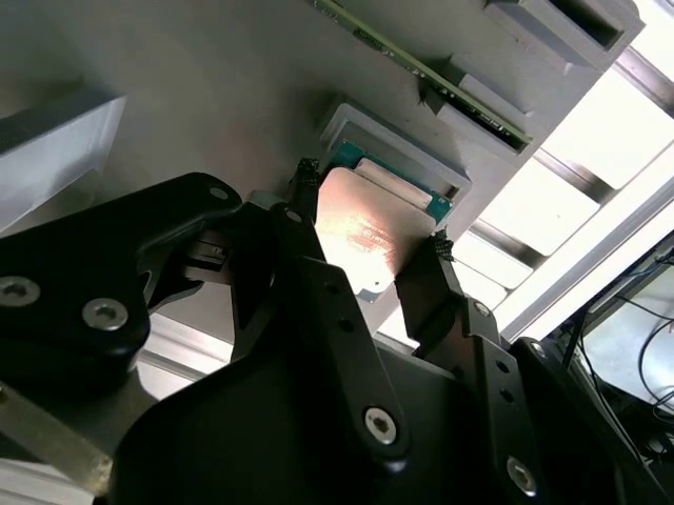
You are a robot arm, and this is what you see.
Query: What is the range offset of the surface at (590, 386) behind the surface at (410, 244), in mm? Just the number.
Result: 851
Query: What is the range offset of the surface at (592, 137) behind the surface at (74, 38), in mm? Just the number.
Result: 22
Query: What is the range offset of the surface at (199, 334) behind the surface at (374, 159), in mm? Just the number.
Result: 88
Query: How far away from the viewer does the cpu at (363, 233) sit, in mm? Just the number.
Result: 143
